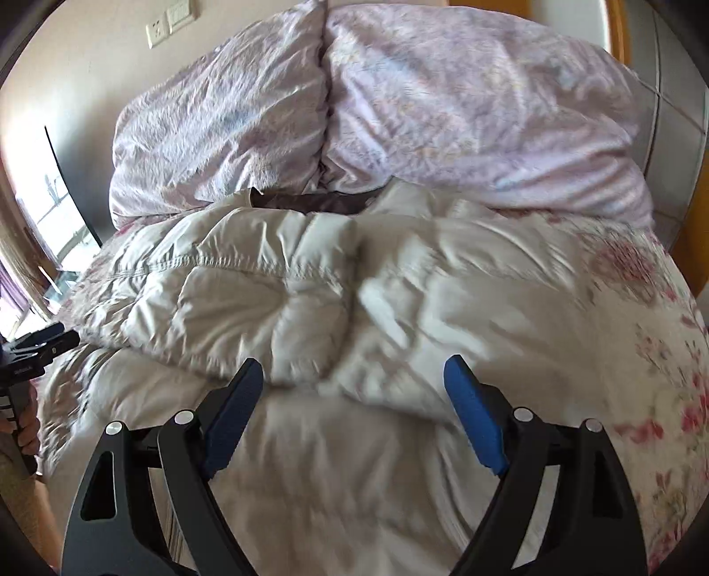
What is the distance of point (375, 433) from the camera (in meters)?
0.119

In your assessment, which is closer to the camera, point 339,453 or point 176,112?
point 339,453

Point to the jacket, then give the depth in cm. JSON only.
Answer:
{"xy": [275, 310], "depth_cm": 18.0}

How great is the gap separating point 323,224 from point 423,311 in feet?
0.334

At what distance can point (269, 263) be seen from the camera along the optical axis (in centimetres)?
20.0

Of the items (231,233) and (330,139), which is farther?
(330,139)

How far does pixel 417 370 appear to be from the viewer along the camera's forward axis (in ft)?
0.465

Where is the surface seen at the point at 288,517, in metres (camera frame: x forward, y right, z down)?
(0.087, -0.030, 0.104)

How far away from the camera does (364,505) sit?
90 millimetres

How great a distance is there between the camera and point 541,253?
0.552ft

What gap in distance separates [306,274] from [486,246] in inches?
5.25

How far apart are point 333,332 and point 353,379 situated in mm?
35

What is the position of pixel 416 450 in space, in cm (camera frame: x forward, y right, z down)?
(11.1, 3.0, 7.8)

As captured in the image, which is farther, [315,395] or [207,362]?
[207,362]

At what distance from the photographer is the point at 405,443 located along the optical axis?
0.373 feet

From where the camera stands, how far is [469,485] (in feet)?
0.297

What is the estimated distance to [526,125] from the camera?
0.835 ft

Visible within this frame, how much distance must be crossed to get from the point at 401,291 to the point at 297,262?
0.077m
